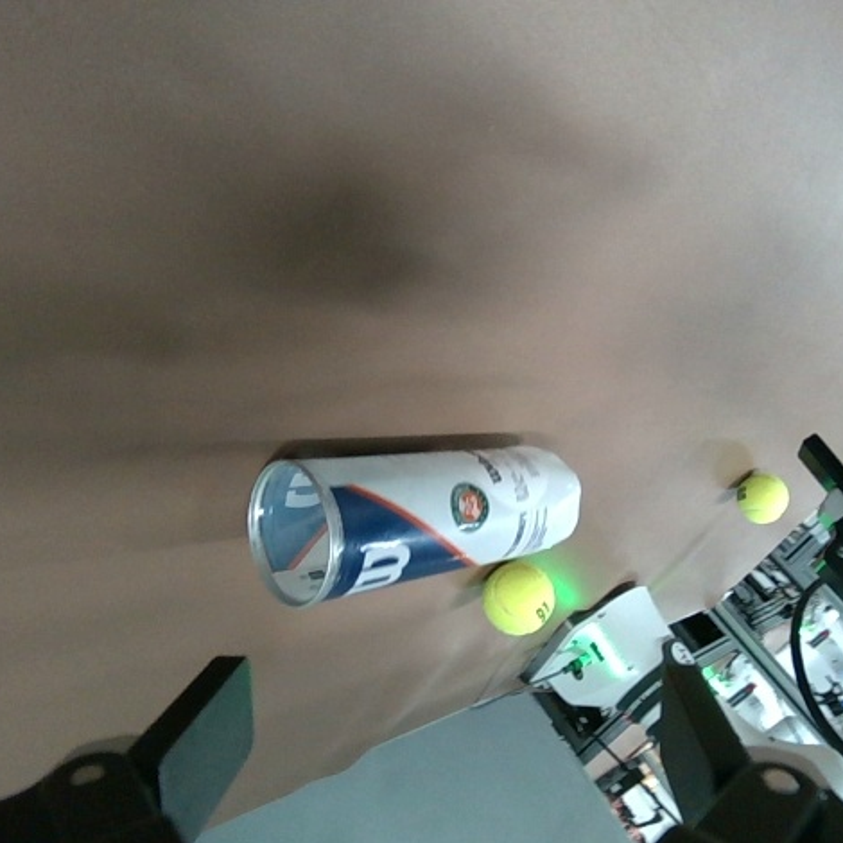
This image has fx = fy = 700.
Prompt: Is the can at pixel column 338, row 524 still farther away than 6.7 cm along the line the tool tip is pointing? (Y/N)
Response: Y

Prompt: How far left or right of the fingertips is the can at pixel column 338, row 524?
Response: left by 65 mm

